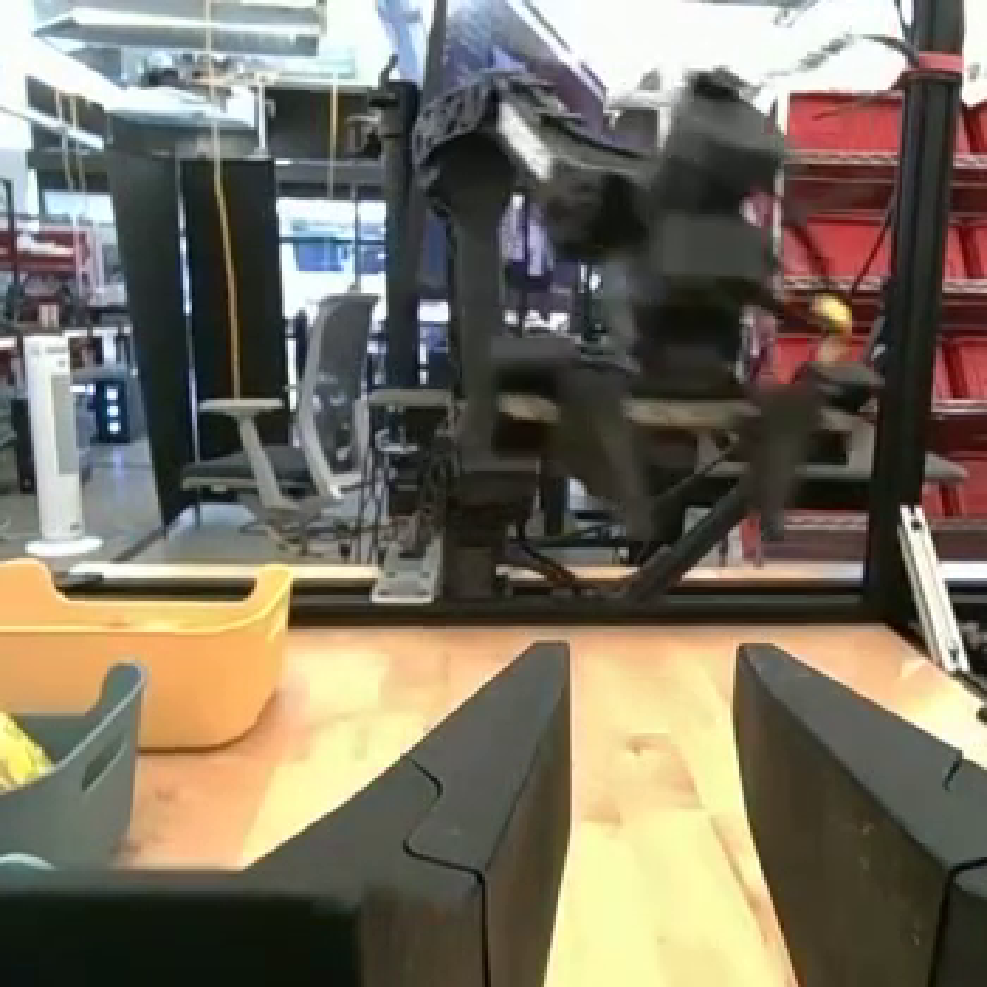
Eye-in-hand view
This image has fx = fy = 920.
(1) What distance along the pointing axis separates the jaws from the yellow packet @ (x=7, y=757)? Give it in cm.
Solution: ~25.0 centimeters.
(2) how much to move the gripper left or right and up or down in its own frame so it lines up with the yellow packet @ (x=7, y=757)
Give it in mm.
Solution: Left 274 millimeters / down 186 millimeters.
